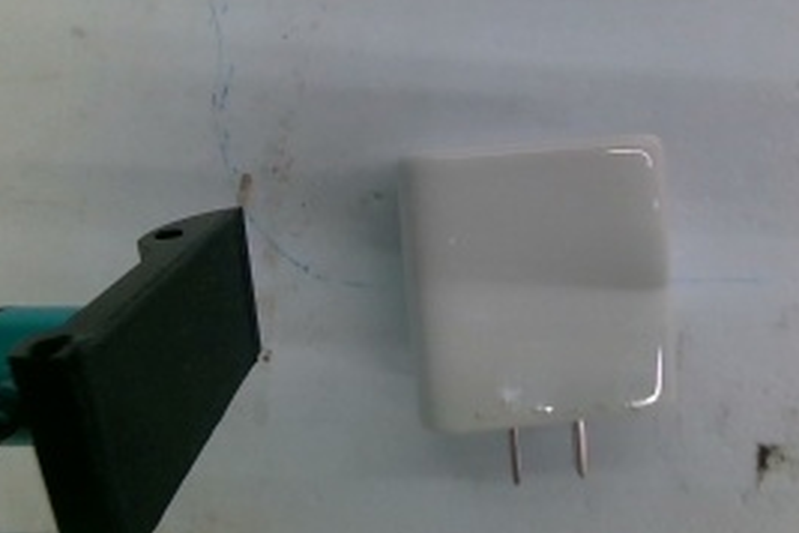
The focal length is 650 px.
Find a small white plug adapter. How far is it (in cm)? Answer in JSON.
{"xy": [537, 282], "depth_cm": 10.9}
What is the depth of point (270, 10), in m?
0.130
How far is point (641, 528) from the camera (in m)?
0.143
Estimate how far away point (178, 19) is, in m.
0.129
